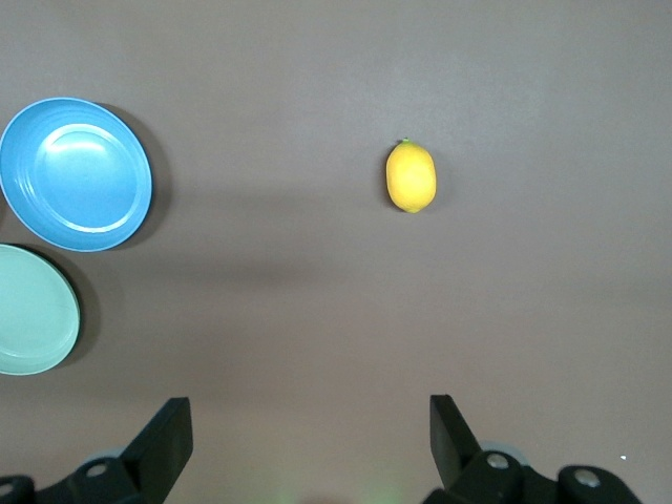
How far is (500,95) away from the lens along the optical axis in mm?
519

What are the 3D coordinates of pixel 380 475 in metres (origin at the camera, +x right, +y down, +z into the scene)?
(0.069, 0.364, 0.663)

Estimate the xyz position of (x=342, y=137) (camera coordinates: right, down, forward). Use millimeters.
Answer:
(6, -153, 534)

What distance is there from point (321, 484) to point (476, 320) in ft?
1.224

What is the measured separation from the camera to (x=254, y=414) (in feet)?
2.095

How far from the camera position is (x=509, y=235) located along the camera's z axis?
564 millimetres

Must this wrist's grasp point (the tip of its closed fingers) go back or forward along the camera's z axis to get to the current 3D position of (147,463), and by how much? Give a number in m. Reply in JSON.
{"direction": "back", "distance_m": 0.049}

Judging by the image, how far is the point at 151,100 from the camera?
525 mm

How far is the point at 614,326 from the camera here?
59.4cm

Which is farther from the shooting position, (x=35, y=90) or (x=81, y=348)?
(x=81, y=348)

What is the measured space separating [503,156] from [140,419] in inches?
26.51

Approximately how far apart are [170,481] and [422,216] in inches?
18.78

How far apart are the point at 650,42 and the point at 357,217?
42.4cm

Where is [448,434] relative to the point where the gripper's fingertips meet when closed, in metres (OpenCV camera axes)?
(0.044, -0.005, -0.041)

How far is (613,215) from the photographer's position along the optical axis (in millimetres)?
555

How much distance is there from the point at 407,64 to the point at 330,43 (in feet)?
0.332

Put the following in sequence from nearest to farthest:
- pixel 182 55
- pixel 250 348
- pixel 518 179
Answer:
pixel 182 55
pixel 518 179
pixel 250 348

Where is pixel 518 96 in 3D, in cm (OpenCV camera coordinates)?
(23.1, -20.3, 51.9)

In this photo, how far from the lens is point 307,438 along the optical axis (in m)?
0.648

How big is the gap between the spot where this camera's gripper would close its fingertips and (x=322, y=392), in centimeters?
48.8

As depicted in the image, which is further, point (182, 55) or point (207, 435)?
point (207, 435)

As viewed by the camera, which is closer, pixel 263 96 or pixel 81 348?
pixel 263 96

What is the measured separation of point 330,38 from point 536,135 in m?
0.294

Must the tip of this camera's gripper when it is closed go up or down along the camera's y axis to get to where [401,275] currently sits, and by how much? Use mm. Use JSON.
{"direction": "up", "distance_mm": 29}

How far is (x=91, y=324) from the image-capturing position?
1.981 ft

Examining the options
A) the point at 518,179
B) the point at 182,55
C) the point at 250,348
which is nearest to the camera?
the point at 182,55

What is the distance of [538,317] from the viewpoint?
593 mm
